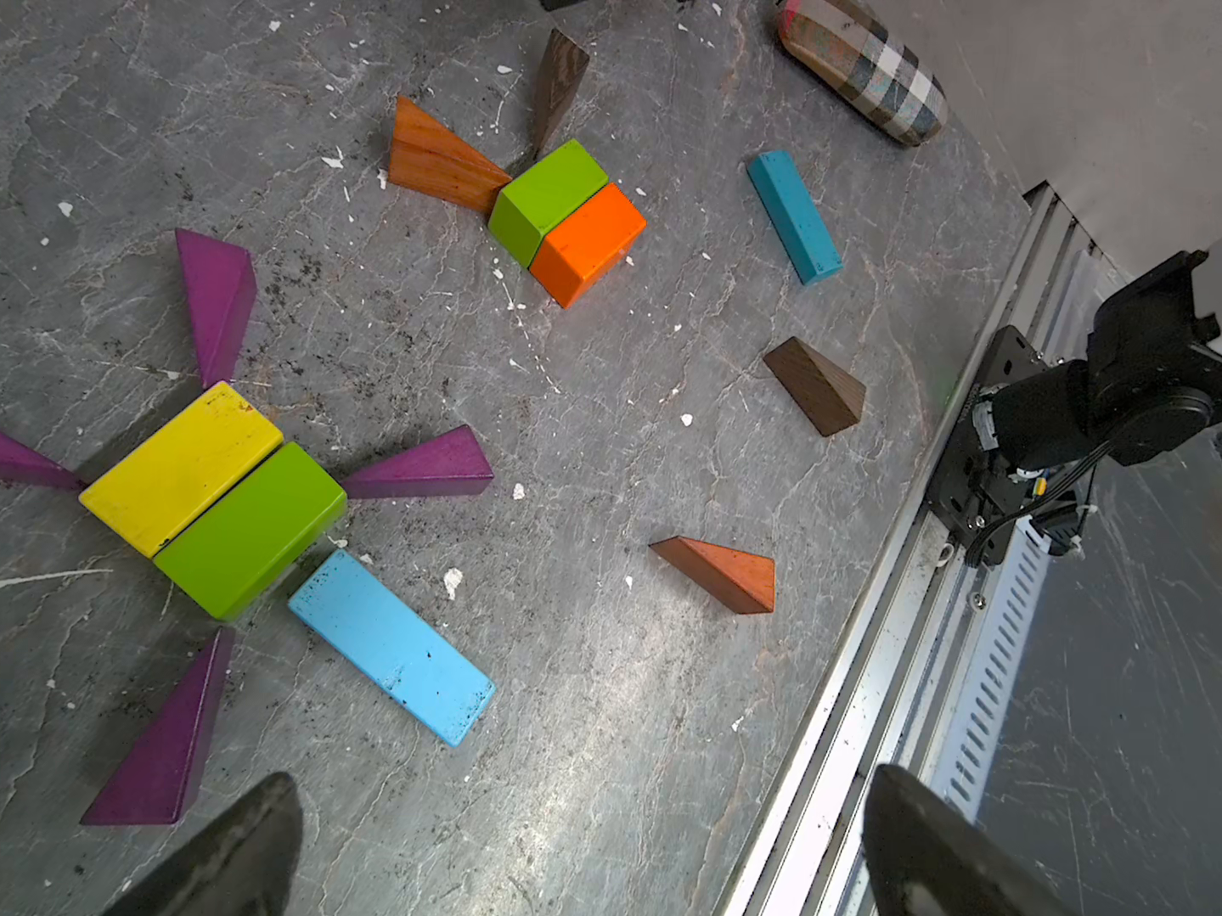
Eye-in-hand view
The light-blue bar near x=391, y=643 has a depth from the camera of 22.9 cm.
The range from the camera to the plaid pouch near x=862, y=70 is 44.2 cm.
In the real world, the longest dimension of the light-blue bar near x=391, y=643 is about 8.6 cm.
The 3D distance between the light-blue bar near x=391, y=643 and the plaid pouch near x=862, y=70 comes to 51.4 cm.
